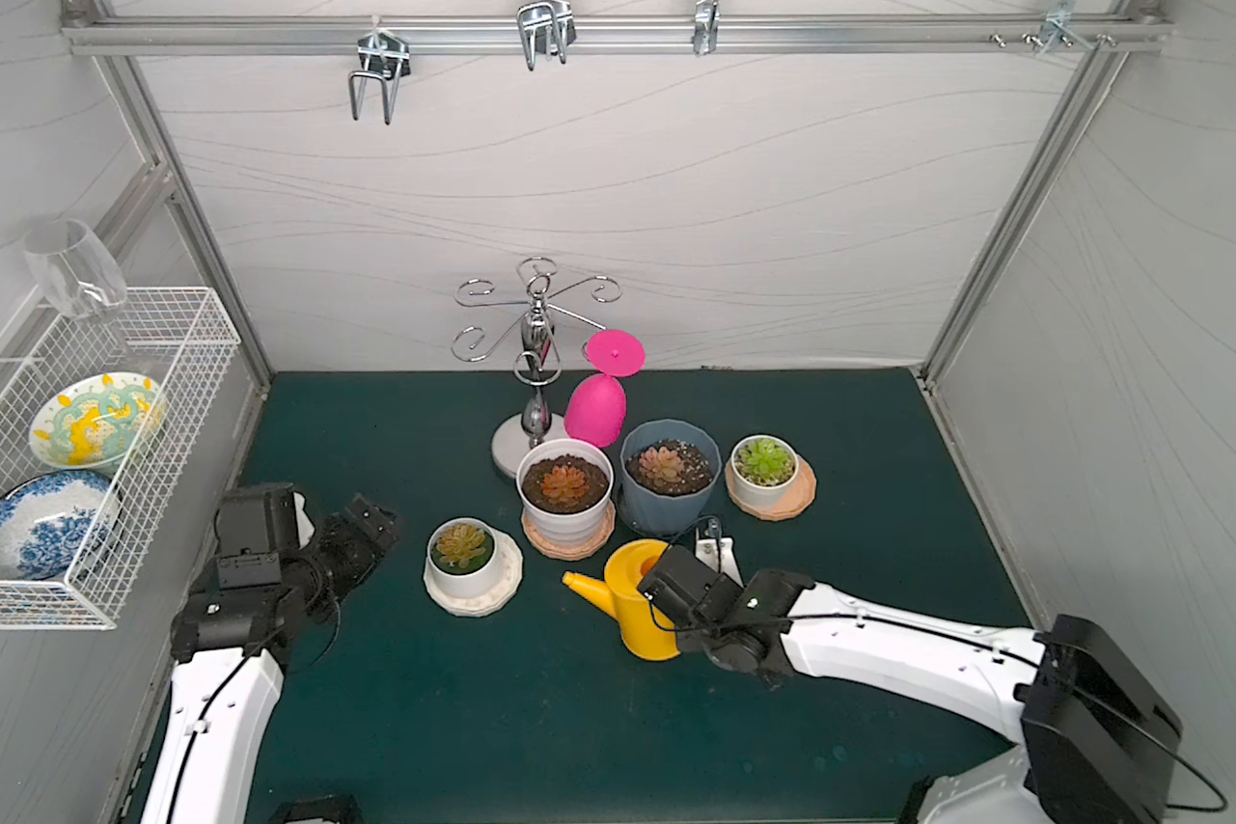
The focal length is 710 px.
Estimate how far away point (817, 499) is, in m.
1.061
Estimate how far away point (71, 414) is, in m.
0.703
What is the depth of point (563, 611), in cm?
95.2
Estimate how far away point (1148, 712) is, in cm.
46.1
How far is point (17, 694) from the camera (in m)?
0.708
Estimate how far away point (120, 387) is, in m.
0.716
